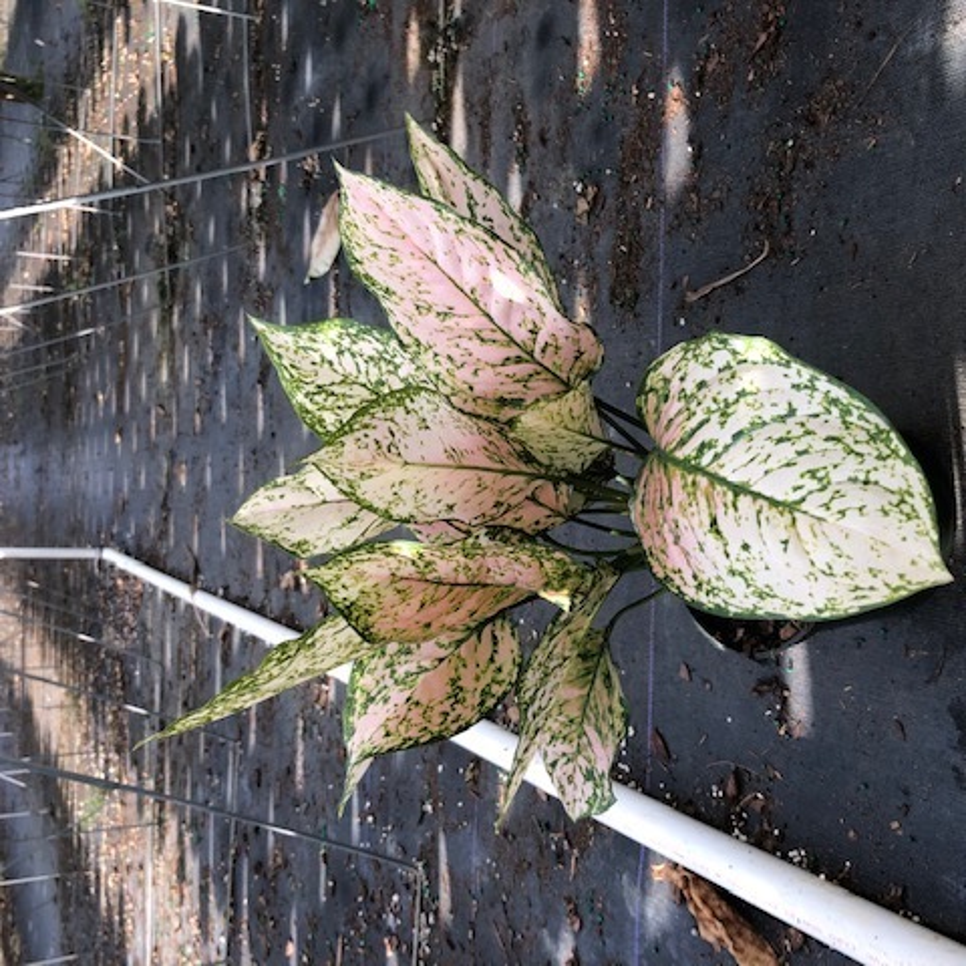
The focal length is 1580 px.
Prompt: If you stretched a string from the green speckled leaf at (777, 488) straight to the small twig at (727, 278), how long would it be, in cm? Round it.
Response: 53

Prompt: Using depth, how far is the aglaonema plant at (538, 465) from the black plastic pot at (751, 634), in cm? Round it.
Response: 30

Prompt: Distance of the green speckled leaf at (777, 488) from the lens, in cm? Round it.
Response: 95

